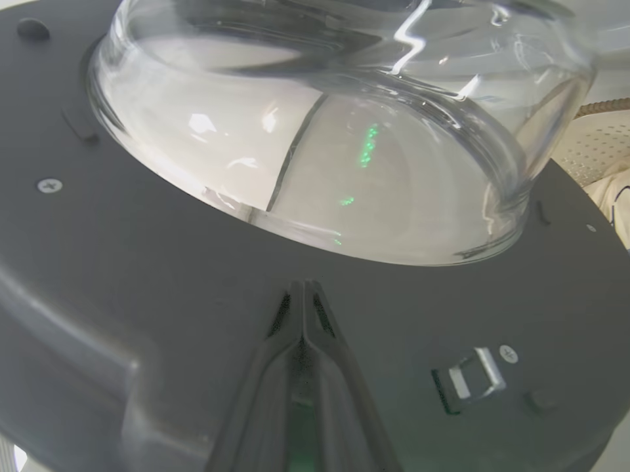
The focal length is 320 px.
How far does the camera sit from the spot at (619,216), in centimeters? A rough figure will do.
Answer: Maybe 41cm.
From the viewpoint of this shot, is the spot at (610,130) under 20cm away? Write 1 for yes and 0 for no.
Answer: 0
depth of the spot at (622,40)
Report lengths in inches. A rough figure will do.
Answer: I'd say 11in.
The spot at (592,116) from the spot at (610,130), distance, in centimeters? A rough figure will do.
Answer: That's roughly 3cm.
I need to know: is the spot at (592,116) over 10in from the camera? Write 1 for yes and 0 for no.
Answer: 1
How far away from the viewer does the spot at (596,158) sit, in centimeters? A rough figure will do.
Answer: Approximately 44cm.
